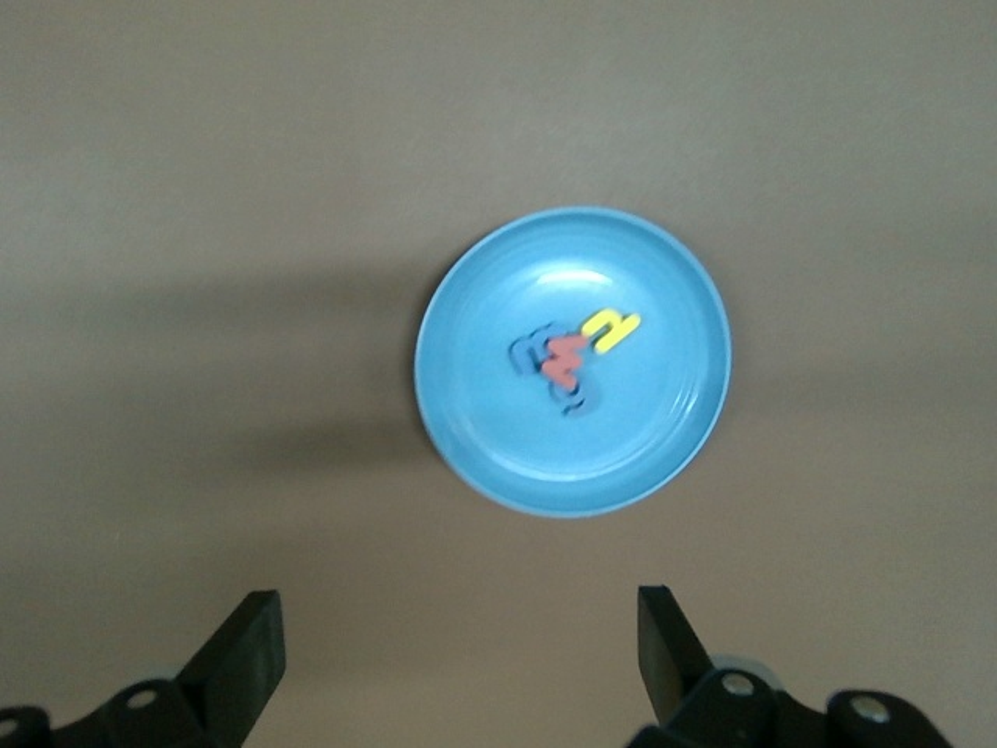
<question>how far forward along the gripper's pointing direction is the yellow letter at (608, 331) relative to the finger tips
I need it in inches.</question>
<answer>The yellow letter at (608, 331) is 9.2 inches ahead.</answer>
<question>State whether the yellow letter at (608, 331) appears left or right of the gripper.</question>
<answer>It's right for the yellow letter at (608, 331).</answer>
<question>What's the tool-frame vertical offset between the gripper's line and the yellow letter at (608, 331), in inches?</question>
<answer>It's 2.5 inches up.</answer>
